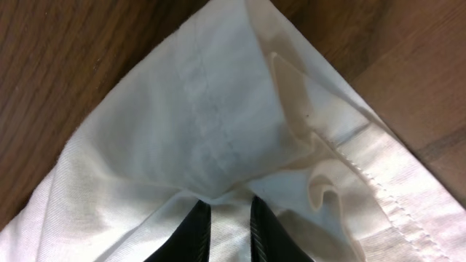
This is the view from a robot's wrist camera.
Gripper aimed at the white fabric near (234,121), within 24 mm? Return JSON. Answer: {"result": false}
